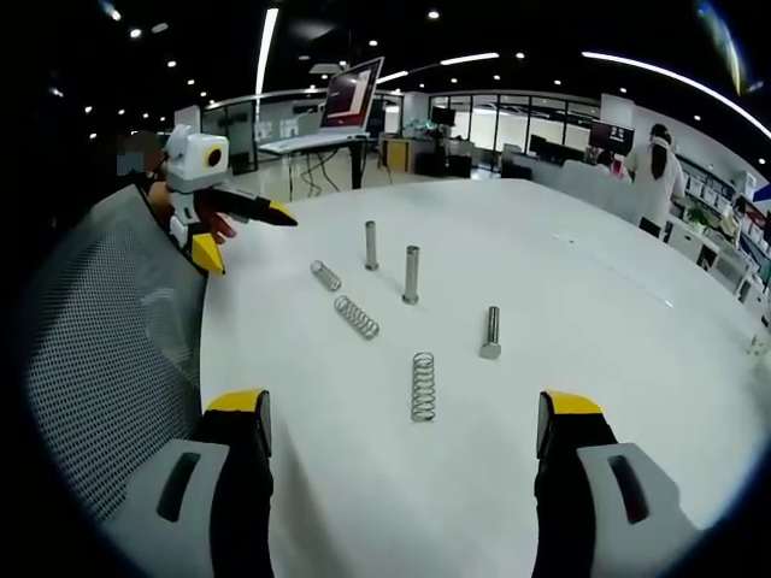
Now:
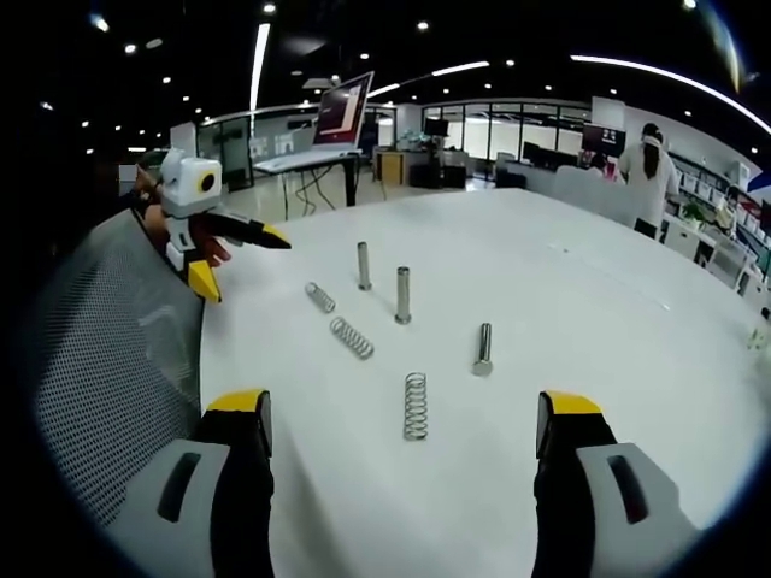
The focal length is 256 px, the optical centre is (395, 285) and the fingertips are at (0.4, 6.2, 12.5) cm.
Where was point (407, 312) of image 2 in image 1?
[415, 292]
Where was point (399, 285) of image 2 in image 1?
[408, 265]
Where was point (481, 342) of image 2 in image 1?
[489, 325]
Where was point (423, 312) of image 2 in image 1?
[431, 294]
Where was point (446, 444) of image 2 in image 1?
[452, 428]
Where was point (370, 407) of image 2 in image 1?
[376, 387]
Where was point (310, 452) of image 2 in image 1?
[306, 442]
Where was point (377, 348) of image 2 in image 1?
[382, 328]
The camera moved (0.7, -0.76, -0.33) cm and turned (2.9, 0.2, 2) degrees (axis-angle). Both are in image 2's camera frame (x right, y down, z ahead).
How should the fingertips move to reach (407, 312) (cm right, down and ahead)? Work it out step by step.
Same point in image 1: (415, 292)
Lens distortion: small
With the camera's turn undone = (415, 292) rotated by (-2.9, -0.2, -2) degrees = (415, 304)
Disparity in x = 415 - 407 = 8 px, too small to triangulate
Depth by eye ~ 25.8 cm
Right of the camera = (x - centre x) * depth / focal length = (407 - 395) * 25.8 / 256 = 1.2 cm
Down from the camera = (y - centre y) * depth / focal length = (312 - 285) * 25.8 / 256 = 2.7 cm
From the fingertips = (right, down, depth) - fingertips = (1.2, 2.7, 25.8) - (0.4, 6.2, 12.5) = (0.8, -3.5, 13.3) cm
Would the fingertips close on that exact spot? no
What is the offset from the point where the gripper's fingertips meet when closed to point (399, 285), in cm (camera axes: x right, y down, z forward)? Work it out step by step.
Same point in image 1: (408, 265)
Lens distortion: small
With the camera's turn undone = (408, 265) rotated by (-2.9, -0.2, -2) degrees = (407, 278)
Disparity in x = 407 - 399 = 8 px, too small to triangulate
Depth by eye ~ 24.2 cm
Right of the camera = (x - centre x) * depth / focal length = (399 - 395) * 24.2 / 256 = 0.4 cm
Down from the camera = (y - centre y) * depth / focal length = (285 - 285) * 24.2 / 256 = 0.0 cm
From the fingertips = (right, down, depth) - fingertips = (0.4, 0.0, 24.2) - (0.4, 6.2, 12.5) = (0.0, -6.2, 11.7) cm
Would the fingertips close on that exact spot? no
